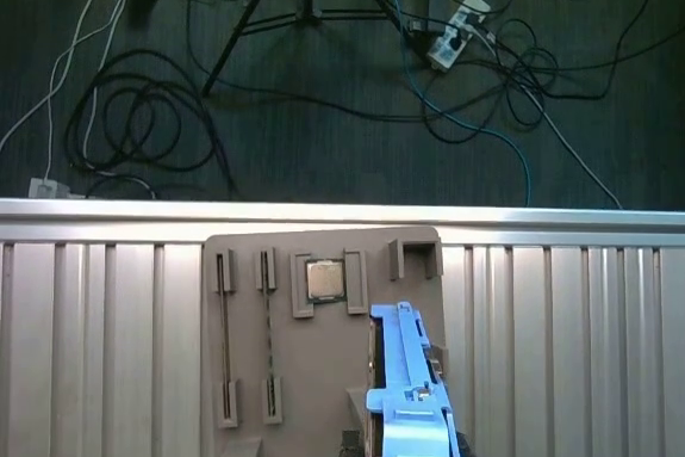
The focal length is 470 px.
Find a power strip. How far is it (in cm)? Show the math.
Pixel: (448, 47)
Edges: (433, 67), (481, 0)
Size in pixels = sqrt((481 - 433)**2 + (67 - 0)**2) = 82 px
Physical size ~ 24.6 cm
Distance = focal length * physical size / size in pixels = 470 * 24.6 / 82 = 141.0 cm
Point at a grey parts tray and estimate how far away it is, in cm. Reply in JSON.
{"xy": [287, 301], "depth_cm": 40.7}
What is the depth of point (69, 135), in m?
1.199
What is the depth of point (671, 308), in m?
0.479
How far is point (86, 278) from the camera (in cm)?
39.9
